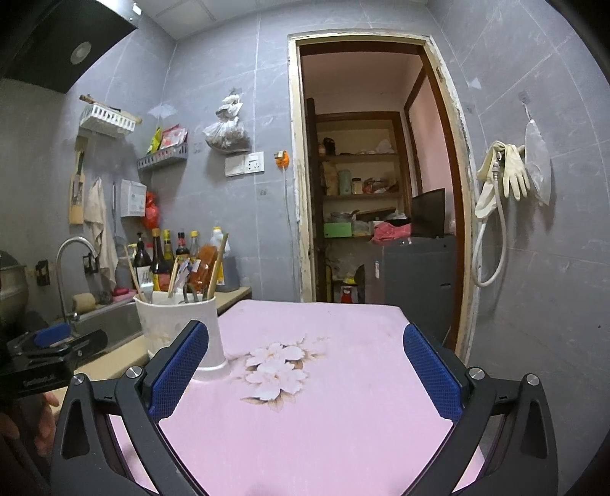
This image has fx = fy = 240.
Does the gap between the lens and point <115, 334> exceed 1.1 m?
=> No.
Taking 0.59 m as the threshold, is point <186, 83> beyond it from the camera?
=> Yes.
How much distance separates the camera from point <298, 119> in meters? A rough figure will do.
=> 0.86
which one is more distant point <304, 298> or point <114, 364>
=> point <304, 298>
